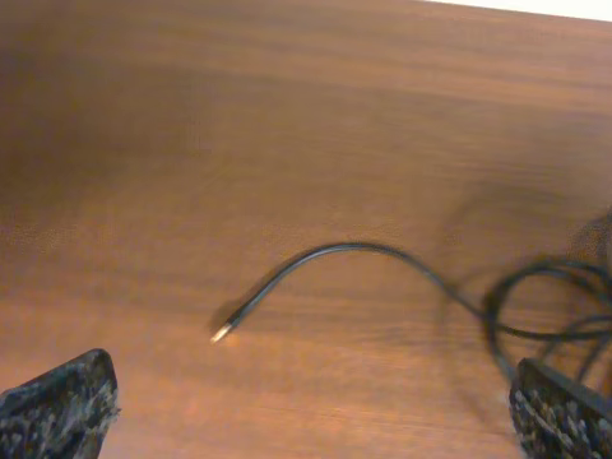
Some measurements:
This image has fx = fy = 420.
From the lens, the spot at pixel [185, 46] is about 48.7 centimetres away.
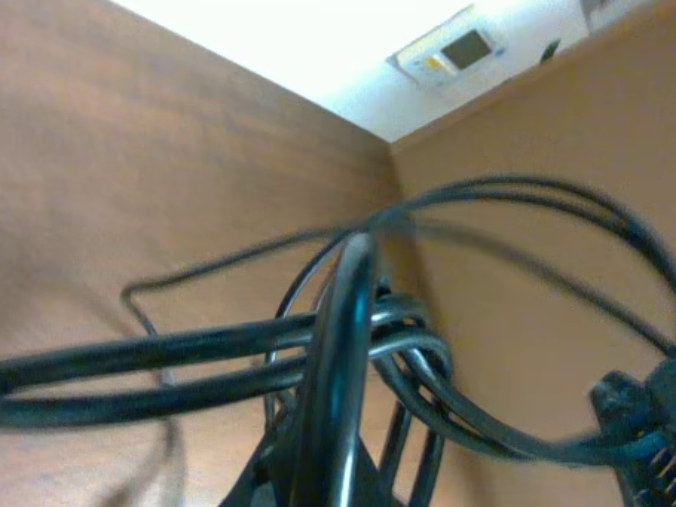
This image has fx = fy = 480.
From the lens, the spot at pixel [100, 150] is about 40.6 centimetres away.
